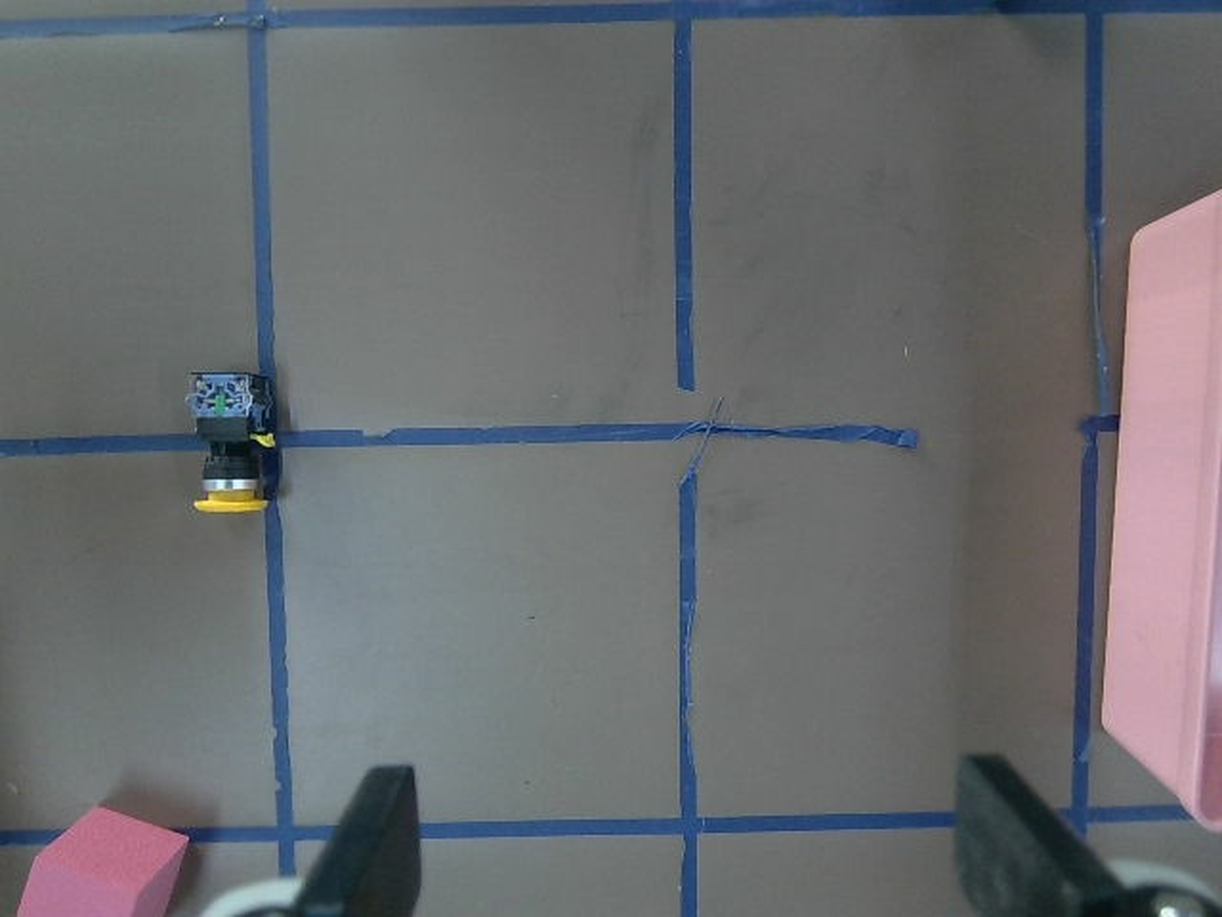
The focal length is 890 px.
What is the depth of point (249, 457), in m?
0.496
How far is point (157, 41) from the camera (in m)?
0.504
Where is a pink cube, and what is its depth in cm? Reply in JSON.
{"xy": [111, 868], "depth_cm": 48.4}
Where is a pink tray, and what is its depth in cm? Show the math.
Location: (1165, 635)
Opposite edges: (1162, 220), (1162, 780)
Apparent size = 780 - 220 = 560 px
Actual size ≈ 29.8 cm
Depth = focal length · actual size / apparent size = 890 · 29.8 / 560 = 47.4 cm
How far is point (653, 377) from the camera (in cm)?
51.6
